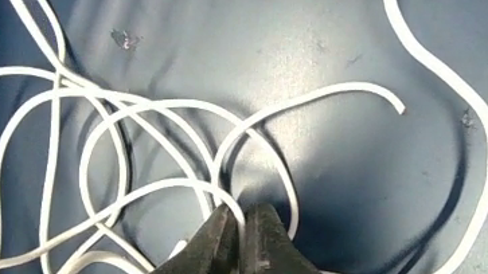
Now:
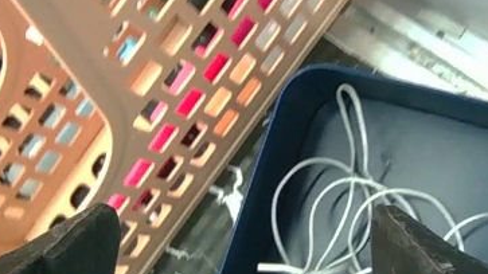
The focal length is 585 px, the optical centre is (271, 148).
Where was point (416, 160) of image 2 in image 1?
[174, 26]
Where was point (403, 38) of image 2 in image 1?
out of view
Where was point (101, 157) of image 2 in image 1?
out of view
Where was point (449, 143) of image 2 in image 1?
out of view
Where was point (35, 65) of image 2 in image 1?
out of view
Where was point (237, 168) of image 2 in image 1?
out of view
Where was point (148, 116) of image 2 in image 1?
out of view
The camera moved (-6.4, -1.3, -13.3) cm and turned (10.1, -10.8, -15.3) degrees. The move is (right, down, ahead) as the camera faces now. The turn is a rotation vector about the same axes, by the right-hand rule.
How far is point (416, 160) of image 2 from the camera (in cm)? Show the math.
Match in image 1: (174, 26)
Lens distortion: small
Corrected for the turn = (174, 26) rotated by (-10.1, 10.8, 15.3) degrees = (306, 125)
Shift in x = 306 - 416 = -110 px
Pixels from centre = 306 - 271 = 35 px
Depth = (focal length * move right - pixels from centre * move ahead) / shift = (585 * (-6.4) - 35 * (-13.3)) / (-110) = (-3744 - (-465.5)) / (-110) = -3278.5 / (-110) = 29.8 cm
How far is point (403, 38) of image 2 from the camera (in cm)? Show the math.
Match in image 1: out of view, so can't triangulate
Depth: about 32.5 cm
